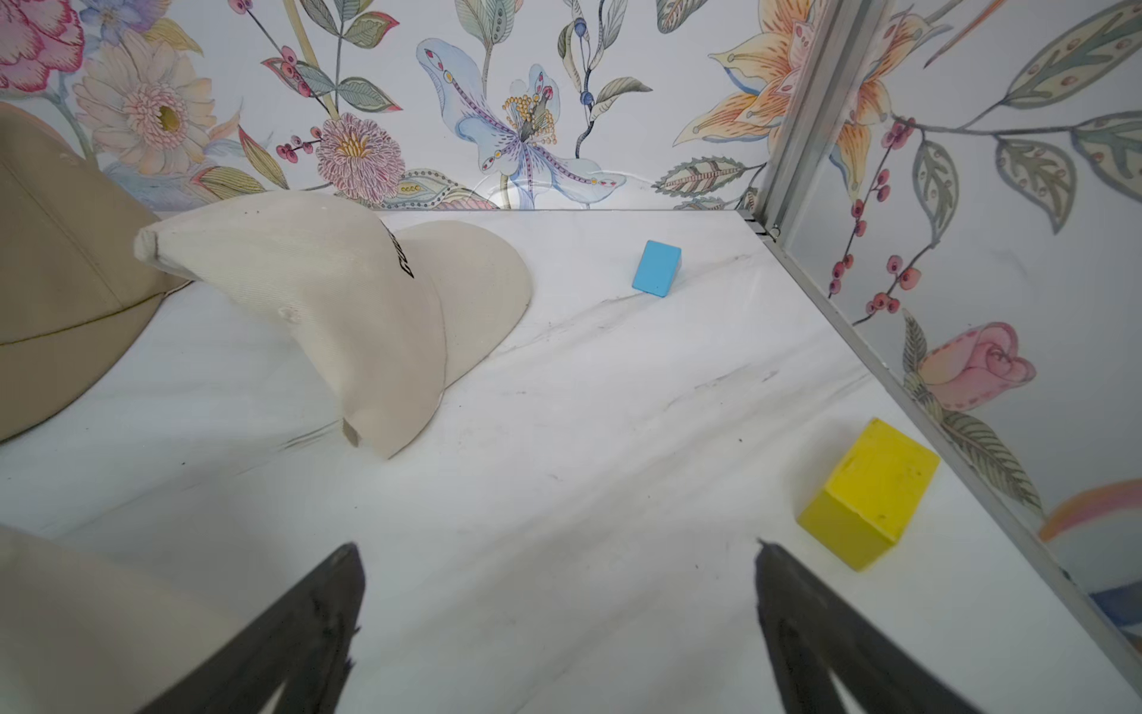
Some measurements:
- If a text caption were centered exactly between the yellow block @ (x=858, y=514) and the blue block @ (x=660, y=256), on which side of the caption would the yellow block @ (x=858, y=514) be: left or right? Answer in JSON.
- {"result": "right"}
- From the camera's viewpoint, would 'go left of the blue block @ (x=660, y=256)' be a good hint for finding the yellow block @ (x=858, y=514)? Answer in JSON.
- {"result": "no"}
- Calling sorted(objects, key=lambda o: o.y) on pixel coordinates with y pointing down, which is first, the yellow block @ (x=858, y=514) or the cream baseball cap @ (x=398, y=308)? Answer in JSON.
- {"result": "the cream baseball cap"}
